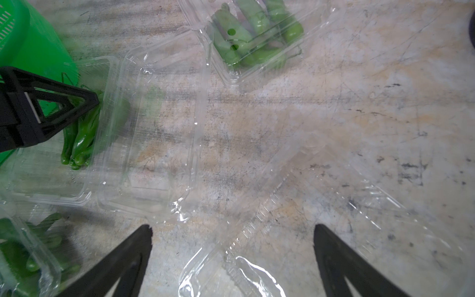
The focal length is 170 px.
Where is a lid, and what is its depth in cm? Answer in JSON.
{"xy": [151, 157], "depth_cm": 23.4}
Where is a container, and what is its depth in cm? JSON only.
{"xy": [312, 188], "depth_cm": 18.1}
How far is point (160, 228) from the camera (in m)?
0.208
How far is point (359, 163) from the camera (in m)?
0.176
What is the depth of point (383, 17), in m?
0.205
